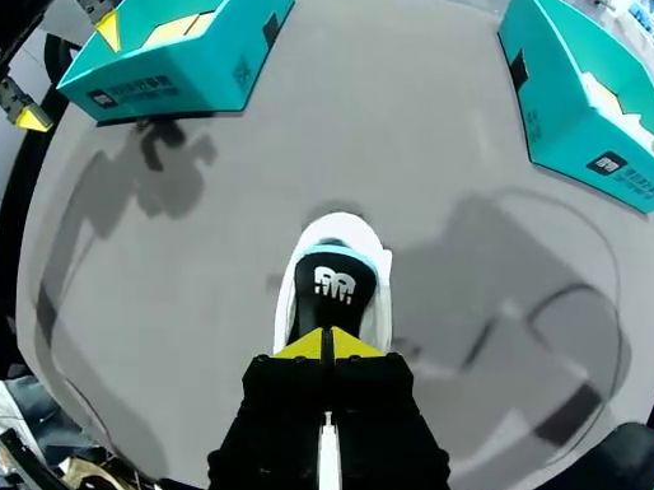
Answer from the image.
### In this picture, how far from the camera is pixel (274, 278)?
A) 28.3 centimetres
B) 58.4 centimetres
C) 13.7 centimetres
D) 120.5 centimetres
A) 28.3 centimetres

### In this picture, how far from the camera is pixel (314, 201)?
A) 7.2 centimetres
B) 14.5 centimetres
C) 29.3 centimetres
C) 29.3 centimetres

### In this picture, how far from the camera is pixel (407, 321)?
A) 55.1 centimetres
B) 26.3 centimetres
B) 26.3 centimetres

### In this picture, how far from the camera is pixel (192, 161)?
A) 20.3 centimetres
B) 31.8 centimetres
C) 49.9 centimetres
B) 31.8 centimetres

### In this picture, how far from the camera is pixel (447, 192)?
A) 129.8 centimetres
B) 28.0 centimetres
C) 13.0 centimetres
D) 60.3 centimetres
B) 28.0 centimetres

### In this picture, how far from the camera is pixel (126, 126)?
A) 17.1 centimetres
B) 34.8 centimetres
B) 34.8 centimetres

